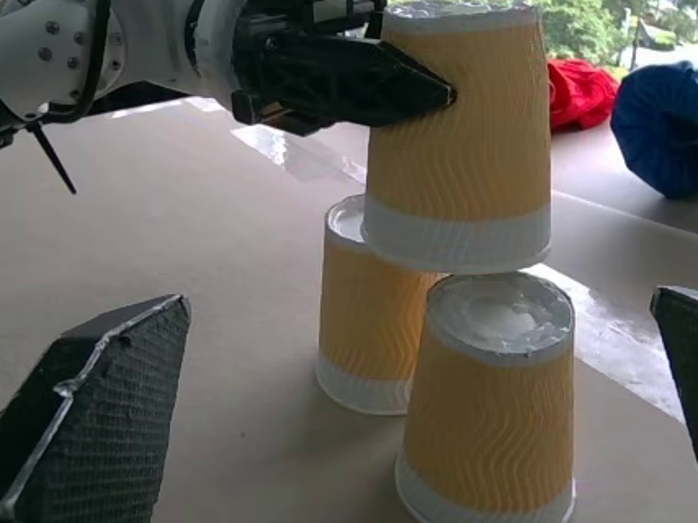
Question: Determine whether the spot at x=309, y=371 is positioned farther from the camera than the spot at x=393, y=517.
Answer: yep

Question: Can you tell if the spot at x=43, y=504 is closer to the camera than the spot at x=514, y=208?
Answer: yep

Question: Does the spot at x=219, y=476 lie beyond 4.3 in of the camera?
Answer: yep

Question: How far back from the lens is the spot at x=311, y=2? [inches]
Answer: 9.8 in.

